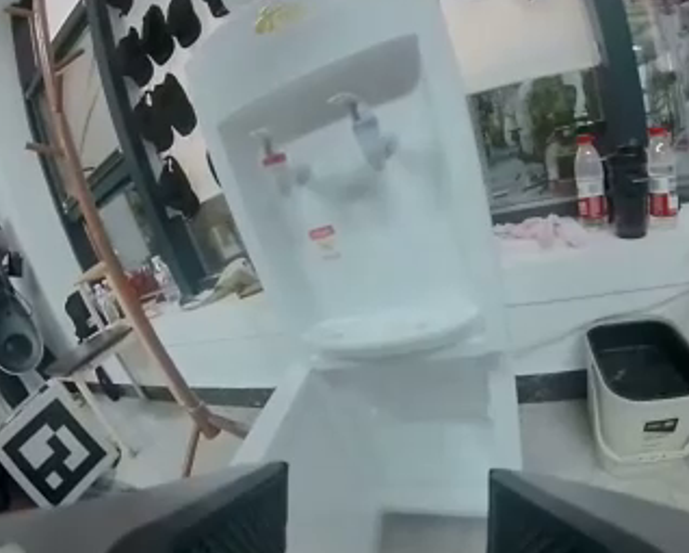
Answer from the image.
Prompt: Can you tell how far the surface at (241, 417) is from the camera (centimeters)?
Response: 112

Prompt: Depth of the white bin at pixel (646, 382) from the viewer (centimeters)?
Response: 45

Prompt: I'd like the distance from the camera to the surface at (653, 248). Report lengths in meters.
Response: 0.50

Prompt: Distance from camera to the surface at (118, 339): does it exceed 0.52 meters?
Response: Yes.

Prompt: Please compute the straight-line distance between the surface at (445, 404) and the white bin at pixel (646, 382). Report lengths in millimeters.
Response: 405

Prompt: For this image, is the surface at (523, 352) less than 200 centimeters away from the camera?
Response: Yes.

